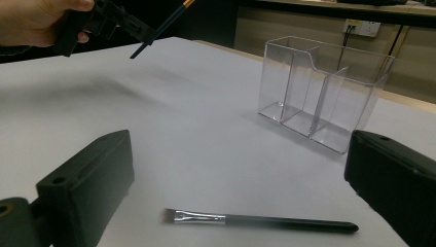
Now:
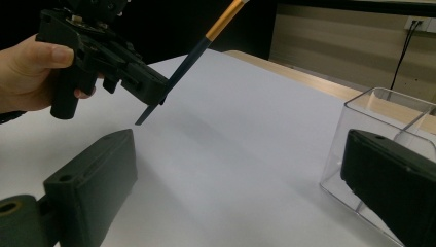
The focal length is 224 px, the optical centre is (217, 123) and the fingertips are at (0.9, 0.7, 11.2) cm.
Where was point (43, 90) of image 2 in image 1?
[50, 30]
